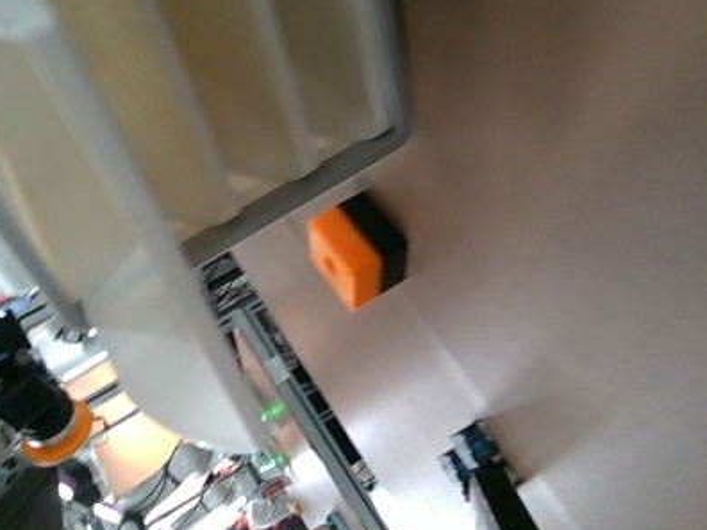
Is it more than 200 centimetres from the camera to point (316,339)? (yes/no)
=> No
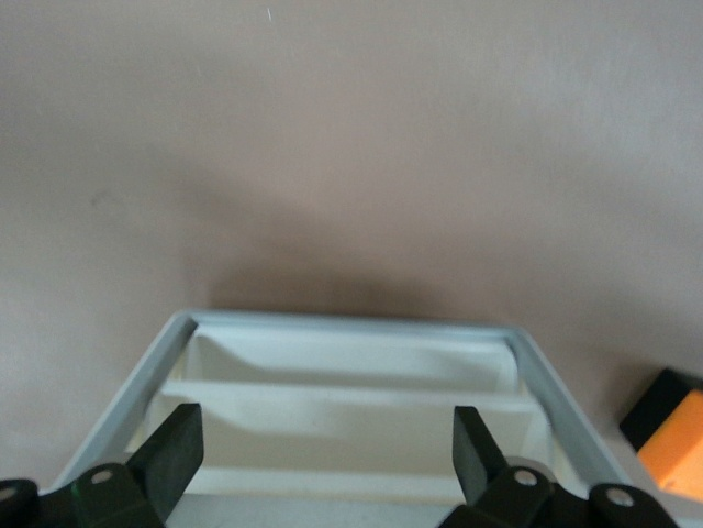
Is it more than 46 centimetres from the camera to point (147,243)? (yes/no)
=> No
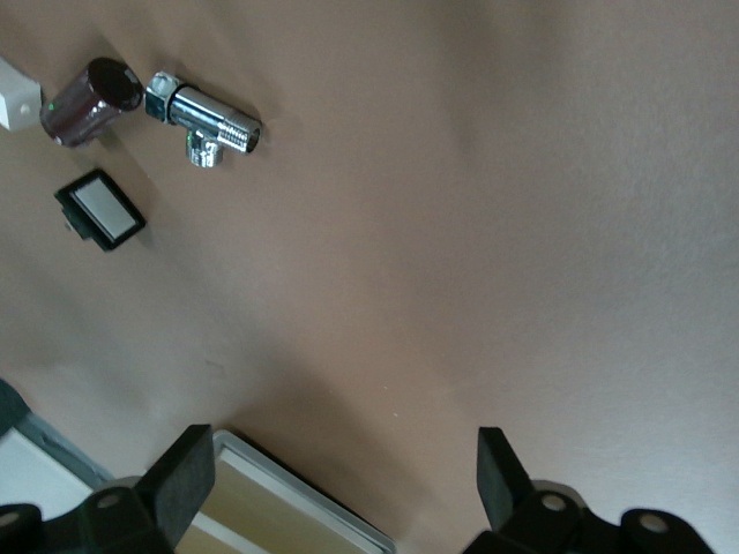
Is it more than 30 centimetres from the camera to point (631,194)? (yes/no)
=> No
